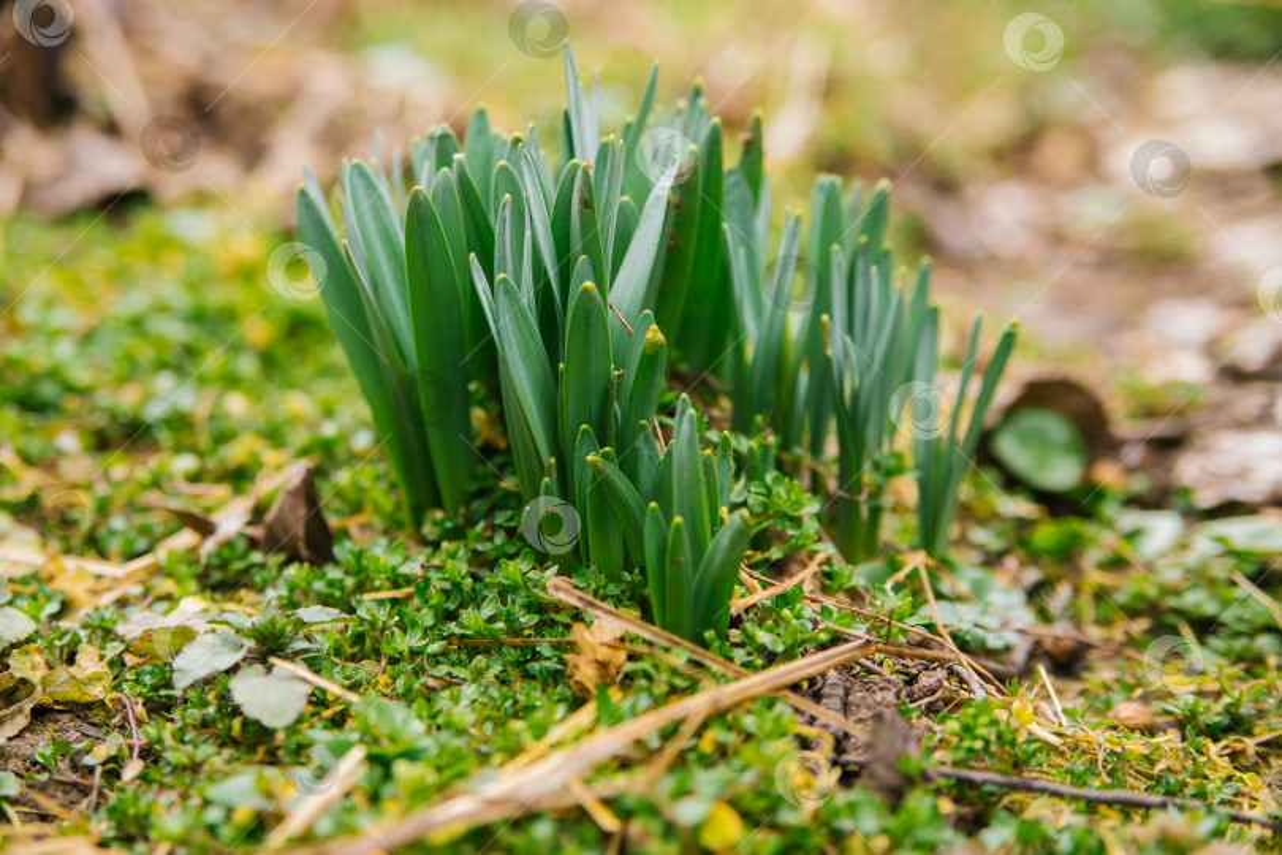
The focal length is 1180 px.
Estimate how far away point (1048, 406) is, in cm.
45.0
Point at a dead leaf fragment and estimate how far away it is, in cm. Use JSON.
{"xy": [298, 523], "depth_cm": 33.4}
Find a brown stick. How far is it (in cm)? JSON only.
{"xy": [694, 649], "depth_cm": 25.7}
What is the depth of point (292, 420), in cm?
41.7
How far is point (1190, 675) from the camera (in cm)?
34.2
